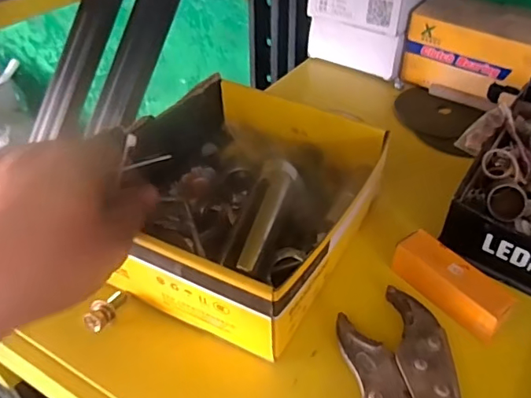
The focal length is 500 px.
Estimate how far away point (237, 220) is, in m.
0.336
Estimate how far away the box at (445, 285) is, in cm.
34.2
